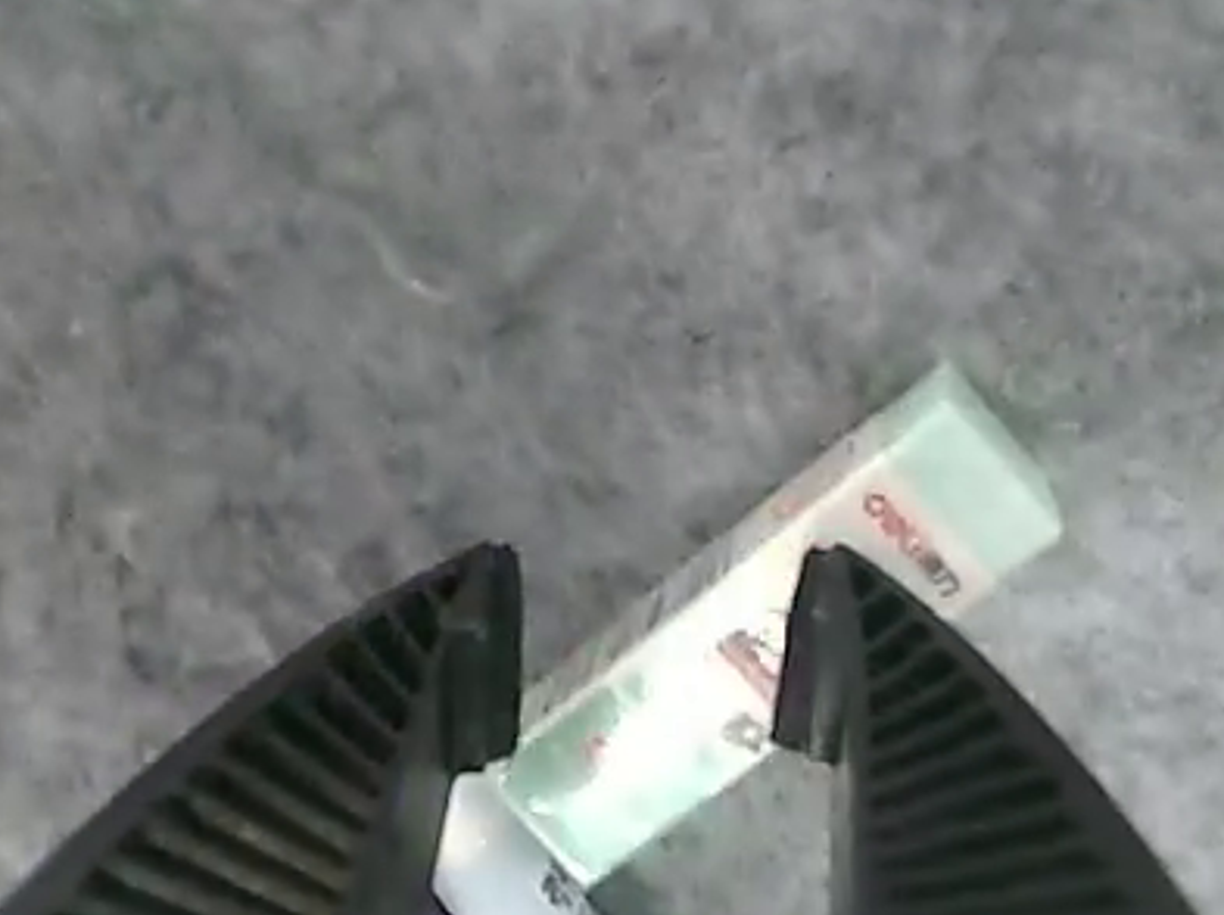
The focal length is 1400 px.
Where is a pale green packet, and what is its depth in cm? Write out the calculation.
Pixel: (649, 720)
Edge pixels: (523, 814), (1011, 442)
Size in pixels = √((1011 - 523)² + (814 - 442)²) = 614 px
True size ≈ 6.2 cm
Depth = focal length × true size / size in pixels = 1400 × 6.2 / 614 = 14.1 cm
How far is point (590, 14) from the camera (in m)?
0.139
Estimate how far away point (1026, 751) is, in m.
0.104
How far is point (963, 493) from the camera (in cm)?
13.2
